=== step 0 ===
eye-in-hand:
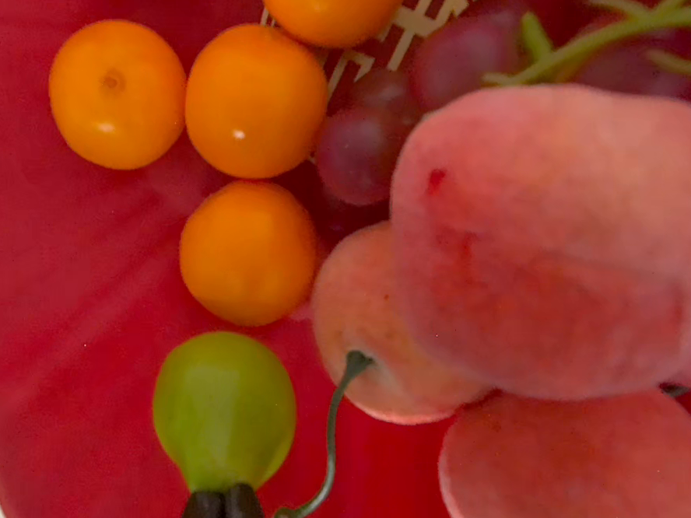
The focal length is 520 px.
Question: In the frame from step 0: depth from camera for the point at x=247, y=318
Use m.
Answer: Depth: 0.120 m.

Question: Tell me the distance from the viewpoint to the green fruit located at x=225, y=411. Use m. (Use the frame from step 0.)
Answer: 0.099 m, roughly.

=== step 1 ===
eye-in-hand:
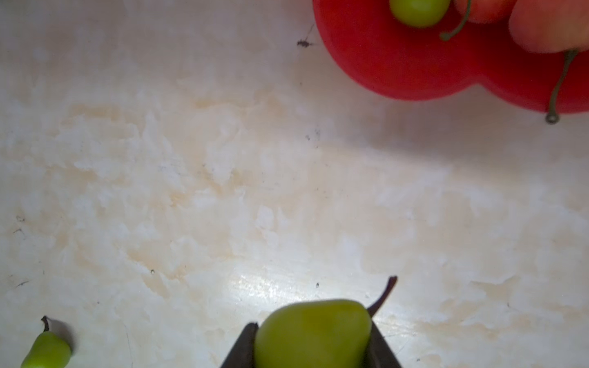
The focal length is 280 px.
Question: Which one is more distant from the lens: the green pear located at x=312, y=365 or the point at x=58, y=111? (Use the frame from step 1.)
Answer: That's the point at x=58, y=111.

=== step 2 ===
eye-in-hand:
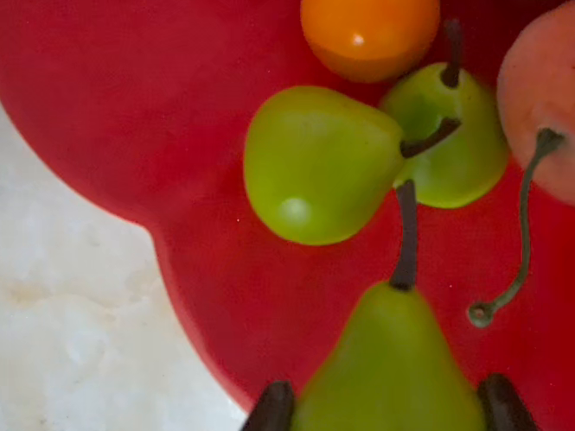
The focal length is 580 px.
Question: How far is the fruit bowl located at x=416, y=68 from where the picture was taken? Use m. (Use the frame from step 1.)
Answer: About 0.132 m from the camera.

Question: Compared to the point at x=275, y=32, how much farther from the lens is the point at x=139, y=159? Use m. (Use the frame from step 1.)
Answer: 0.040 m.

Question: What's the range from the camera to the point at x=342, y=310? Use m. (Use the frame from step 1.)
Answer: About 0.083 m.

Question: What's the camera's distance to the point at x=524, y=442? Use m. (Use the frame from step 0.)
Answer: About 0.101 m from the camera.

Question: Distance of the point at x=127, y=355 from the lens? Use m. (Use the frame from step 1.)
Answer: I'd estimate 0.255 m.

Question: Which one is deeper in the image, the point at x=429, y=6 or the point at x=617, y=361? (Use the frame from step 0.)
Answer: I'd go with the point at x=429, y=6.

